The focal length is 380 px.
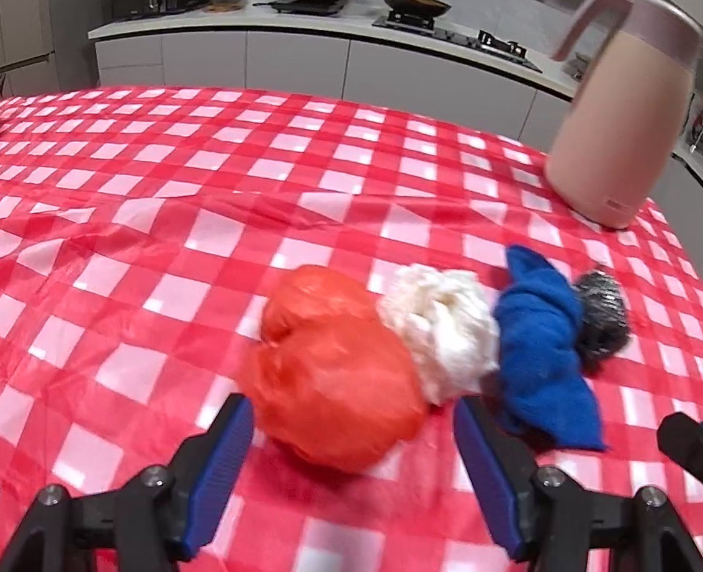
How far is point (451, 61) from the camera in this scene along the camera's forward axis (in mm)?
1281

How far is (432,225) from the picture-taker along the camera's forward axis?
29.1cm

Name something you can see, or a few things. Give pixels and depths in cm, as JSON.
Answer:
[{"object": "crumpled orange plastic bag", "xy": [335, 371], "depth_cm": 13.4}, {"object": "white paper wad", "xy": [441, 330], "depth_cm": 16.4}, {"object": "pink thermos jug", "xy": [625, 115], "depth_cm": 26.8}]

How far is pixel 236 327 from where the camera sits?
0.204 metres

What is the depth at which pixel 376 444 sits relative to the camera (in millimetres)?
124

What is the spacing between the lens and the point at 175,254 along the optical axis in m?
0.235

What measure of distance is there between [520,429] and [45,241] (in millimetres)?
341

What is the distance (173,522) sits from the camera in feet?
0.199

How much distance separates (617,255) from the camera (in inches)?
12.52

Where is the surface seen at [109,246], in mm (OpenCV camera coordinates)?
(-170, -29, 228)

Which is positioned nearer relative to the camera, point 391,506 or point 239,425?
point 239,425

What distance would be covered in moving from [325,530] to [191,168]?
0.992 ft

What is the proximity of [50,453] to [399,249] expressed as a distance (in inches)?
10.01

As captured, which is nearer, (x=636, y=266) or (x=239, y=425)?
(x=239, y=425)

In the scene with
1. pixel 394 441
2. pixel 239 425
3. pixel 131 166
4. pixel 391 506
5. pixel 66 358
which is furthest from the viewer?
pixel 131 166

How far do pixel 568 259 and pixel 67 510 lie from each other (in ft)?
1.169

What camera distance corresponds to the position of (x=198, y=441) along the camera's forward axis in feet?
0.282

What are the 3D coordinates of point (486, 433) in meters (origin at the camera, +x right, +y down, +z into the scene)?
(0.036, 0.039, 0.091)
